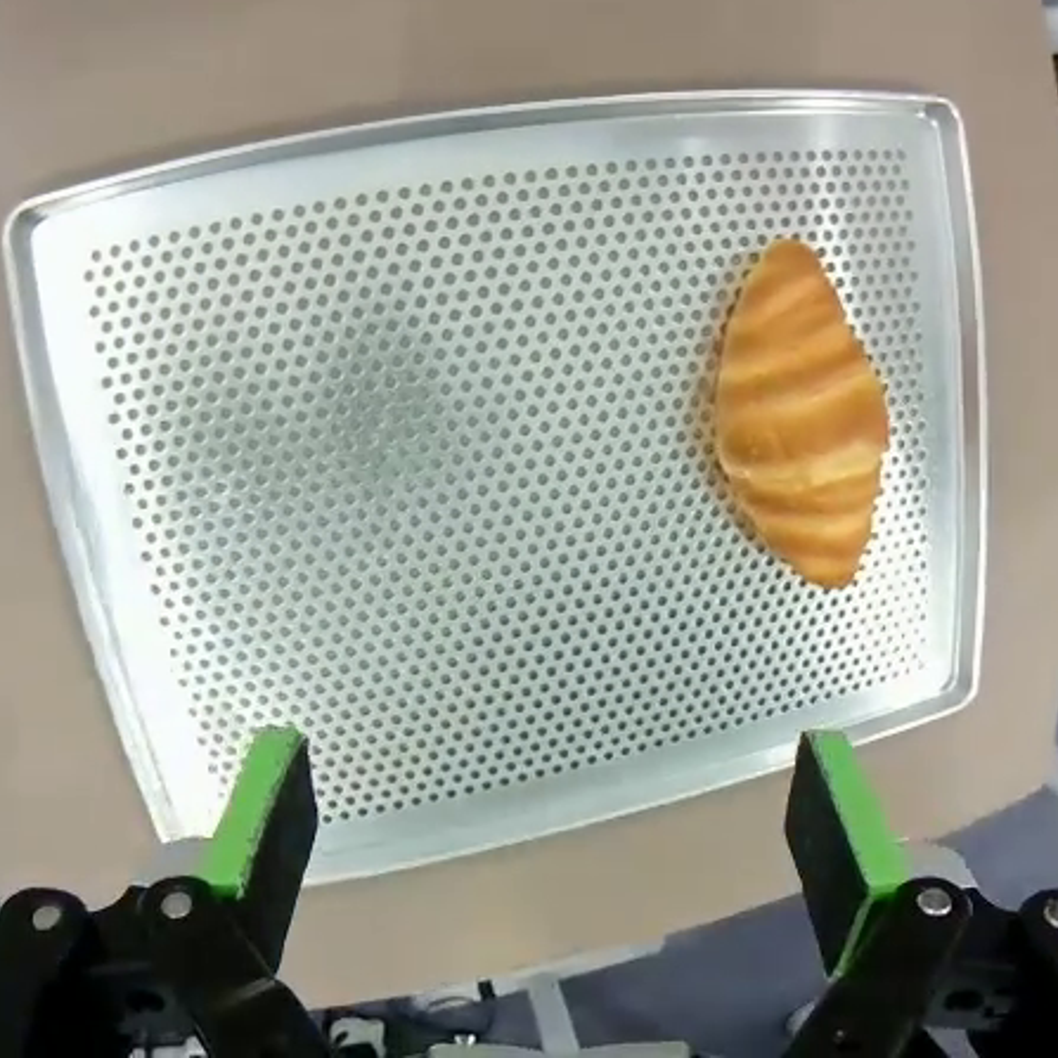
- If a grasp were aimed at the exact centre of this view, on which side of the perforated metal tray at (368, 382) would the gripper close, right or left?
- Right.
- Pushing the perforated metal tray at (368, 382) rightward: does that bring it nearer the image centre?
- Yes.
